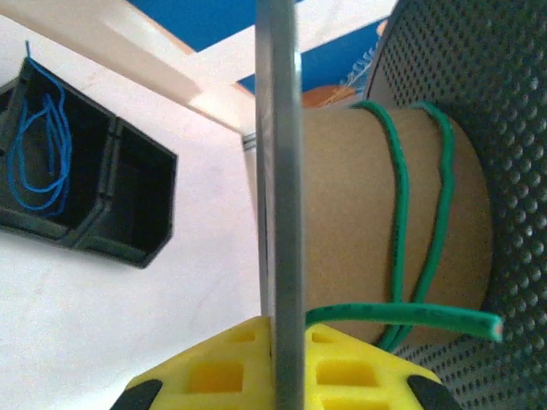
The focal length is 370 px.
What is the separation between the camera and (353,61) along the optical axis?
0.736 m

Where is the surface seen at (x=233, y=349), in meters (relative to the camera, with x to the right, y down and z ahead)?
(-0.008, 0.030, 0.075)

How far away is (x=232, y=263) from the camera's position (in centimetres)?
79.9

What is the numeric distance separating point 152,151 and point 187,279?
0.239 metres

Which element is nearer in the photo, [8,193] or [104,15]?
[8,193]

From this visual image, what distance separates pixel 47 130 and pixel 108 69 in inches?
8.44

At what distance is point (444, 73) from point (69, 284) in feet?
1.575

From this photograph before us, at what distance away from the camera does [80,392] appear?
43.9 cm

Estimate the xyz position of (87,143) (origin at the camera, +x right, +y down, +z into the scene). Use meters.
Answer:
(-0.246, -0.081, 0.483)

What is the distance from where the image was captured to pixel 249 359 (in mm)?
71

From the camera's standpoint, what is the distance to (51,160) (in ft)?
1.472

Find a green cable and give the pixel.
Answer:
(400,213)

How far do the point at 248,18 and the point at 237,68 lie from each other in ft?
0.444

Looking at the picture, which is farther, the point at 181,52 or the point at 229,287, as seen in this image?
the point at 229,287

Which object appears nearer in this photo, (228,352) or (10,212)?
(228,352)

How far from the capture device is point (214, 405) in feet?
0.194

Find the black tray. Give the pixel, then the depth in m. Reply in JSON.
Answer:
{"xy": [122, 213], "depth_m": 0.553}

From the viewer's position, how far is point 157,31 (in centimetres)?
55.6

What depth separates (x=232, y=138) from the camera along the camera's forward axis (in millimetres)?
936
